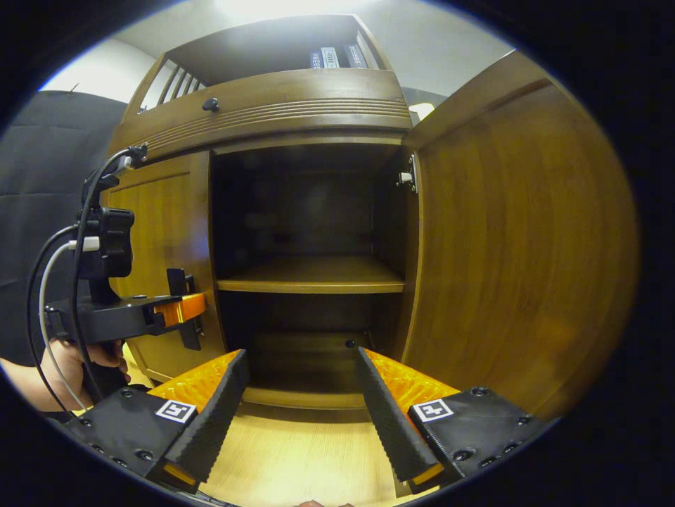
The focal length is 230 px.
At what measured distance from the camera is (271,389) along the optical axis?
0.369 m

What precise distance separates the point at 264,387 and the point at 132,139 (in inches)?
24.32

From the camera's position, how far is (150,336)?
0.292 metres

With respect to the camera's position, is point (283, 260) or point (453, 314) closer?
point (453, 314)

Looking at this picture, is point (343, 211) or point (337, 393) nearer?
point (337, 393)

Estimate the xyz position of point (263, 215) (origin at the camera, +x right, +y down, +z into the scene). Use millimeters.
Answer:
(-196, -118, 571)

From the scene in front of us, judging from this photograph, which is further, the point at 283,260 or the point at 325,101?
the point at 283,260

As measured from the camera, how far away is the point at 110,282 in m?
0.265

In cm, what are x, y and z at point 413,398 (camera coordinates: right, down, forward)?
(3.9, 7.6, 8.2)

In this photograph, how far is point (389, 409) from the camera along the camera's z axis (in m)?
0.075

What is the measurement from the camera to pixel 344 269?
1.268 ft

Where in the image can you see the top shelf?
(254, 49)

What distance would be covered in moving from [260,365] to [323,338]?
213 mm

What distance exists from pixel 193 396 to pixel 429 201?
0.890 ft

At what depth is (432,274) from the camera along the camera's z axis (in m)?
0.227

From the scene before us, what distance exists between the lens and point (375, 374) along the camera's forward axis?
10.8cm

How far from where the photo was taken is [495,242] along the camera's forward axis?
0.128m

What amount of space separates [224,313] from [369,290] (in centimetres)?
22.6
